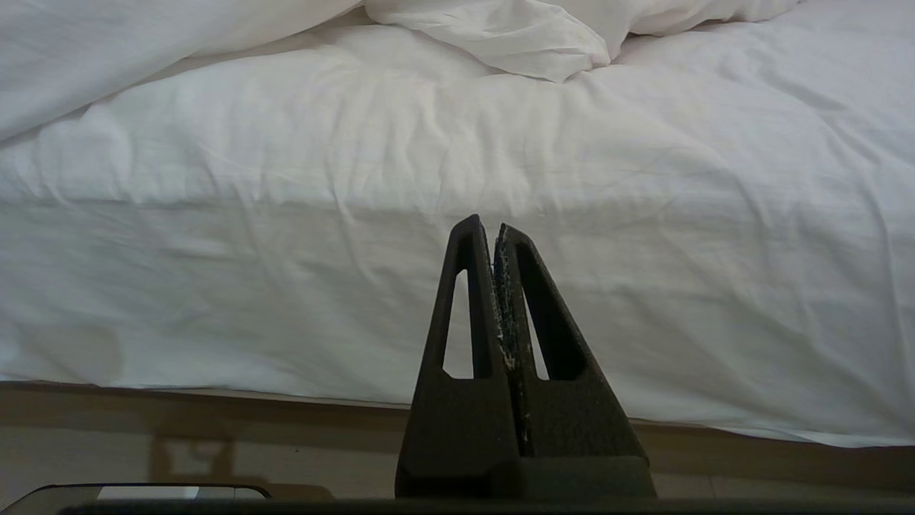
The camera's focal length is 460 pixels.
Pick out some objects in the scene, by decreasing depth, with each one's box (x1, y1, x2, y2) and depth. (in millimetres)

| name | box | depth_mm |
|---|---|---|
| white blanket | [0, 0, 610, 140] | 342 |
| white bed sheet | [0, 1, 915, 446] | 304 |

